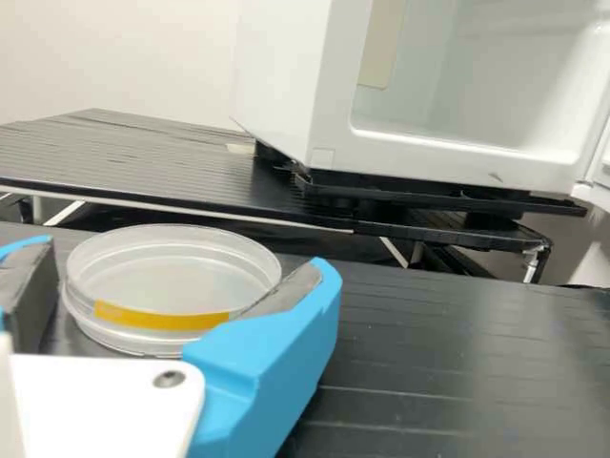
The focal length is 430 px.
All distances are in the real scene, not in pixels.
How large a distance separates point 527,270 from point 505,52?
1.127ft

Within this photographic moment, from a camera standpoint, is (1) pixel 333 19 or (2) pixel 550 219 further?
(2) pixel 550 219

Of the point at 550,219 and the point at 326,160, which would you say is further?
the point at 550,219

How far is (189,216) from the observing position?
40.2cm

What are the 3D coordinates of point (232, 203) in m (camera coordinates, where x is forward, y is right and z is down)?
(0.404, -0.068, -0.023)

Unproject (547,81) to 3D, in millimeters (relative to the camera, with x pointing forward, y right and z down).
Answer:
(552, 310, -187)

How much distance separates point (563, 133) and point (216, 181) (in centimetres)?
41.8

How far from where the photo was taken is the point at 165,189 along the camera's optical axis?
0.408m

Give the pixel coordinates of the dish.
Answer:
[176,258]

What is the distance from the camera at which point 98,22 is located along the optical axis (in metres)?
0.935

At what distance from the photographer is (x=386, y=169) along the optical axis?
0.416 metres

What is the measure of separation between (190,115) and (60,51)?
0.300m

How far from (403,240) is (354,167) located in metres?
0.095

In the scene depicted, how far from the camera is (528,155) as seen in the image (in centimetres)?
48.1

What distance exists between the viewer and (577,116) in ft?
1.661

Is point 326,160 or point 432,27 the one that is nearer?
point 326,160

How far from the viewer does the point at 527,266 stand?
46.9 cm

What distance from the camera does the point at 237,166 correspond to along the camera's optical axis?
53.8cm
